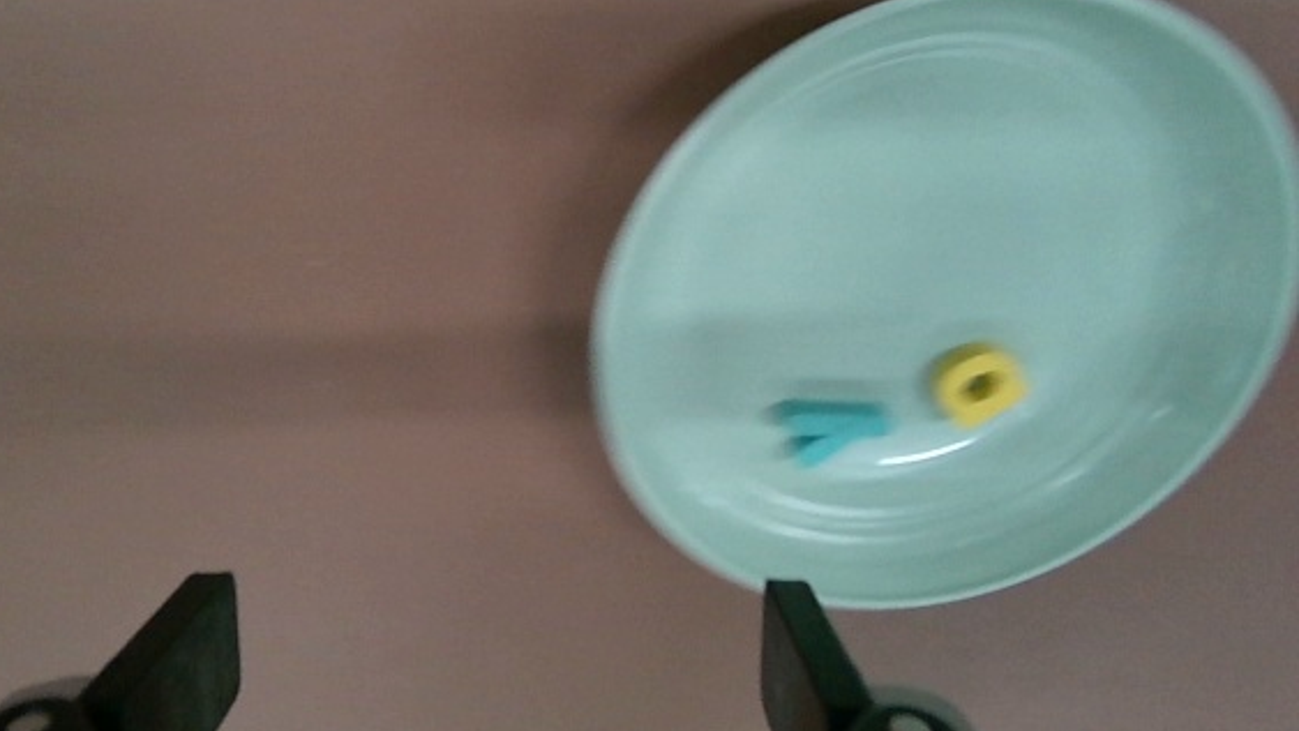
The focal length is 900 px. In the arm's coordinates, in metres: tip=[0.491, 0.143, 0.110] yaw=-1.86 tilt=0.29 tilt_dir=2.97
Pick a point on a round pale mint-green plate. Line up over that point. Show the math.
Round pale mint-green plate: pixel (1039, 167)
Spot straight below the gripper: (512, 321)
Error right in the image ≈ 0.149 m
Error up in the image ≈ 0.047 m
Image right, in the arm's axes = (cos(yaw), sin(yaw)) = (cos(-1.86), sin(-1.86)) = (-0.285, -0.958)
Image up, in the arm's axes = (-sin(yaw), cos(yaw)) = (0.958, -0.285)
Move = error right × image right + error up × image up = 0.149 × (-0.285, -0.958) + 0.047 × (0.958, -0.285) = (0.003, -0.156) m
Target = tip + move = (0.491, 0.143) + (0.003, -0.156) = (0.494, -0.013) m
Length of the move = √(0.003² + (-0.156)²) = 0.156 m
Lined up before the move (within 0.02 m)? 0.156 ≥ 0.02, so no
